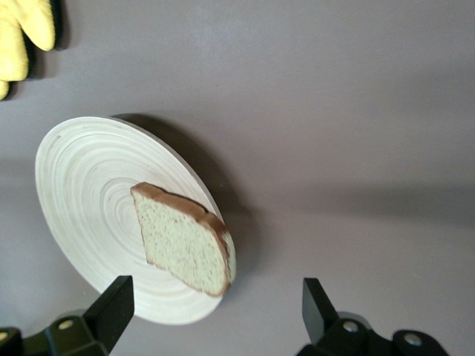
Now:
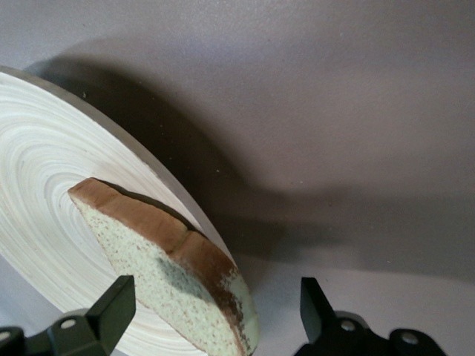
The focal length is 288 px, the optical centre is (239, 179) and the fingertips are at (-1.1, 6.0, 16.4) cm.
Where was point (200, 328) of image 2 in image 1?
[203, 270]
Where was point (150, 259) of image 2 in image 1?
[182, 227]
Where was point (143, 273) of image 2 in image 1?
[171, 239]
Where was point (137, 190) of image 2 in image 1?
[175, 191]
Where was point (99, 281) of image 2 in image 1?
[121, 257]
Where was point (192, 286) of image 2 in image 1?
[206, 239]
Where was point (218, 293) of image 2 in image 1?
[220, 241]
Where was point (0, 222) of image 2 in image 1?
[63, 220]
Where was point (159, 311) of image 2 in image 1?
[173, 268]
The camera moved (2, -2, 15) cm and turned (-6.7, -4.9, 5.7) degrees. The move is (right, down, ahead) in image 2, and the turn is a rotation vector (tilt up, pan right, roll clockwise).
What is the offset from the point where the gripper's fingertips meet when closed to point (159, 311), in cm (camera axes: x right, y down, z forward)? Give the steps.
Match in image 1: (173, 268)
Lens distortion: small
Without the rotation = (173, 268) rotated by (6.7, 4.9, -5.7) degrees = (207, 236)
Disparity in y = 236 - 311 = -75 px
Pixels from centre = 236 - 179 = 57 px
Depth = (focal length * move down - pixels from centre * move ahead) / disparity = (288 * (-2) - 57 * 15) / (-75) = (-576 - 855) / (-75) = -1431 / (-75) = 19.1 cm
Right of the camera = (x - centre x) * depth / focal length = (159 - 239) * 19.1 / 288 = -5.3 cm
Down from the camera = (y - centre y) * depth / focal length = (311 - 179) * 19.1 / 288 = 8.8 cm
Offset = (right, down, depth) - fingertips = (-5.3, 8.8, 19.1) - (-1.1, 6.0, 16.4) = (-4.2, 2.8, 2.7) cm
Is that point where the fingertips would close? no
